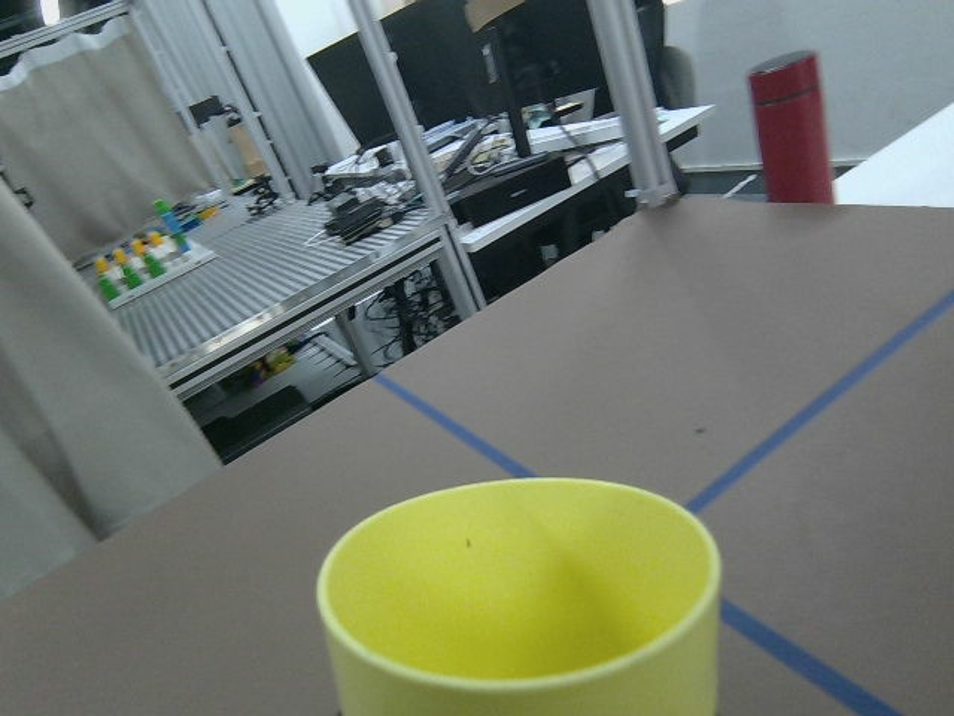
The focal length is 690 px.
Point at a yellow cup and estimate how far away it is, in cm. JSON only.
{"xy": [538, 595], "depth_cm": 16.3}
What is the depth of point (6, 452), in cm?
102.1
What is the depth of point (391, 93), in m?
1.154
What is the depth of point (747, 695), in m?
0.277
